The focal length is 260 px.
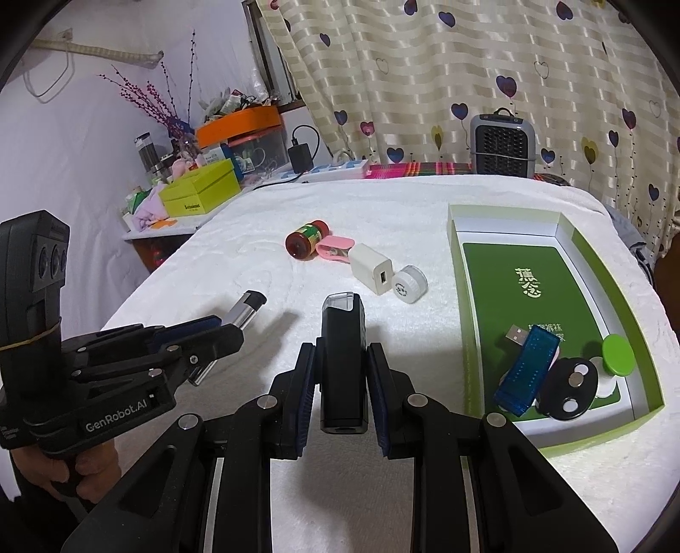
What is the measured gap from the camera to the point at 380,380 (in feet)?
0.29

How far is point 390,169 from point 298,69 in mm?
462

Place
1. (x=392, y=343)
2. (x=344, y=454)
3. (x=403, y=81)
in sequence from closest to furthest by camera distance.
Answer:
(x=344, y=454), (x=392, y=343), (x=403, y=81)

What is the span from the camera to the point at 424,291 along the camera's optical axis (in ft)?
0.67

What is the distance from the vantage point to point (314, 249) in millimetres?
284

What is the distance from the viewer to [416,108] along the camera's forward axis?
1.844ft

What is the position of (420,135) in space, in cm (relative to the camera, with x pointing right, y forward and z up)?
(22.4, 60.6, 41.1)

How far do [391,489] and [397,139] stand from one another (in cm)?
73.6

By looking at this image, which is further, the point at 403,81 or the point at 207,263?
the point at 403,81

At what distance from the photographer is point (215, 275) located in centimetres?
31.5

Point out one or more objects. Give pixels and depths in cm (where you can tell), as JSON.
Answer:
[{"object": "blue USB stick", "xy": [527, 370], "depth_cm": 10.8}, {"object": "black lighter", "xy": [343, 362], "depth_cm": 10.6}, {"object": "green box", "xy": [616, 294]}]

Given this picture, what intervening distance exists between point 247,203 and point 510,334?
0.50 metres

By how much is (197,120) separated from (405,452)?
120.4cm

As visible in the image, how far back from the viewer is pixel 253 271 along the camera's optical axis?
30.0 centimetres

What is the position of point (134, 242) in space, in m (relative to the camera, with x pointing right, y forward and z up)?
(-0.935, 0.915, 0.194)

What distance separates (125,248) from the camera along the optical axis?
0.88 meters

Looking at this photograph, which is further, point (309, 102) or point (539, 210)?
point (309, 102)

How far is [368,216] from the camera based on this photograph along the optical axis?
1.117 ft
